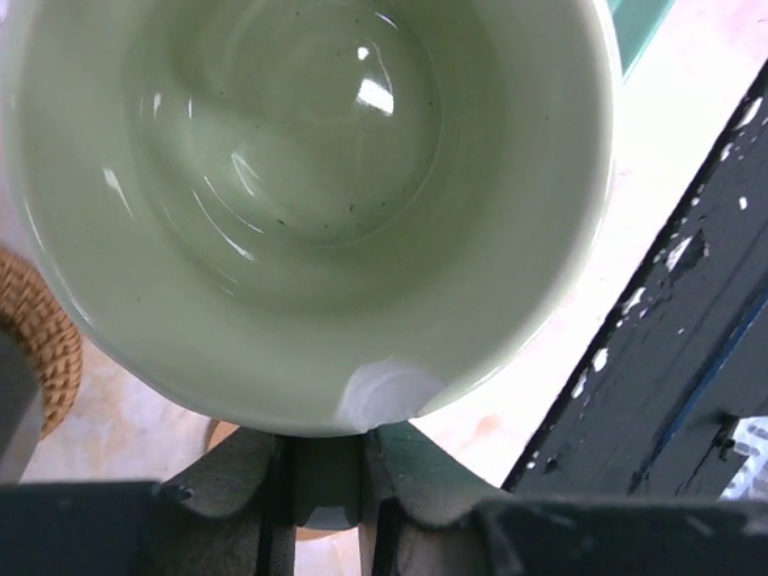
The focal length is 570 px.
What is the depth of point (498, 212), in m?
0.110
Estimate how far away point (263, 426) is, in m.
0.098
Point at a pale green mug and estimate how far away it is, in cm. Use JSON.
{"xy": [359, 306], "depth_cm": 12.2}
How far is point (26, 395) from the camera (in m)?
0.195
